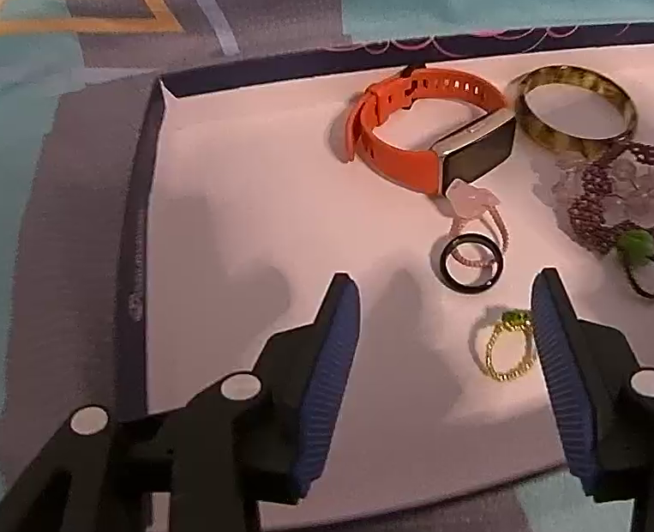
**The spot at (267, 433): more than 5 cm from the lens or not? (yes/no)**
yes

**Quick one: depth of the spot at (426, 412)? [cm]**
approx. 15.8 cm

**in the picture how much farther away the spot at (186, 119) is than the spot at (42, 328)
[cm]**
approx. 4.8 cm

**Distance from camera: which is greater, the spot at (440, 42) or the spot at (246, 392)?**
the spot at (440, 42)

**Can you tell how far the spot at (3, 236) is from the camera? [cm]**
approx. 21.3 cm

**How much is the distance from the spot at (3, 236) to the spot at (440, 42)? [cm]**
approx. 22.5 cm

